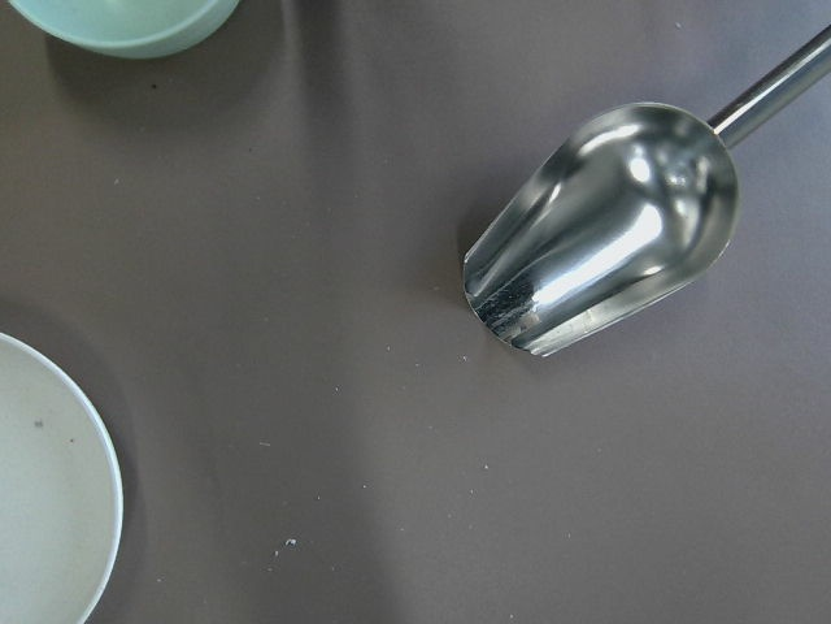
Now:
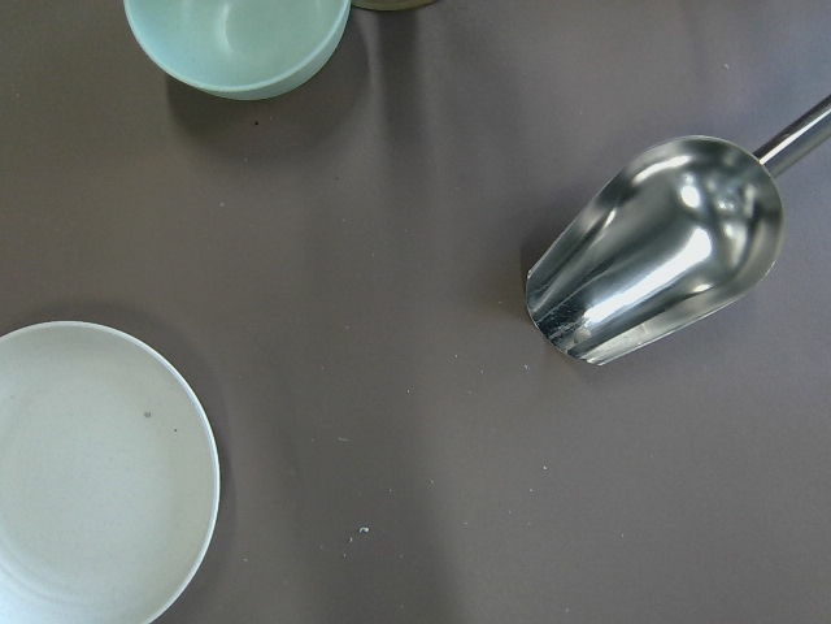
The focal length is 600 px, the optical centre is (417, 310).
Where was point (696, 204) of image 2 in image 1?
[646, 179]
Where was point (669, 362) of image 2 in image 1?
[617, 349]
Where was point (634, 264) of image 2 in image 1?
[580, 245]
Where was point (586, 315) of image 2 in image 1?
[529, 301]
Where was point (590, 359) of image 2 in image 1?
[533, 349]
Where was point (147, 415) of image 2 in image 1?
[37, 424]
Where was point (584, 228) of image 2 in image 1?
[527, 204]
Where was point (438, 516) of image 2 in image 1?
[372, 523]
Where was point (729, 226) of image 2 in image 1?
[680, 203]
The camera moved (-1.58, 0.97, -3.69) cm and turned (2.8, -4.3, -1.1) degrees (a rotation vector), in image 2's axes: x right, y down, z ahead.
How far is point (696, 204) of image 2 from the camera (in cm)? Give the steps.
Match in image 1: (646, 179)
Lens distortion: small
Corrected for the turn = (646, 179) rotated by (-2.8, 4.3, 1.1) degrees = (699, 211)
Disparity in y = 211 - 204 = 7 px, too small to triangulate
Depth: about 34.4 cm
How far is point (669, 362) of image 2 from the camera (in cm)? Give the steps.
Match in image 1: (617, 349)
Lens distortion: small
Corrected for the turn = (617, 349) rotated by (-2.8, 4.3, 1.1) degrees = (668, 385)
Disparity in y = 385 - 362 = 23 px
Pixels from centre = 385 - 310 = 75 px
Depth = (focal length * move down - pixels from centre * move ahead) / disparity = (600 * 0.97 - 75 * (-3.69)) / 23 = (582 - (-276.75)) / 23 = 858.75 / 23 = 37.3 cm
